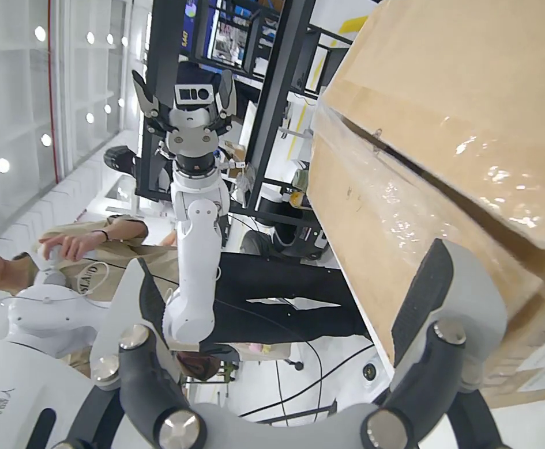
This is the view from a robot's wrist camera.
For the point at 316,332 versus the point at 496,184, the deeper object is the point at 316,332.
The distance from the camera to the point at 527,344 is 120 millimeters.
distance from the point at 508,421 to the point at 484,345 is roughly 281 millimeters
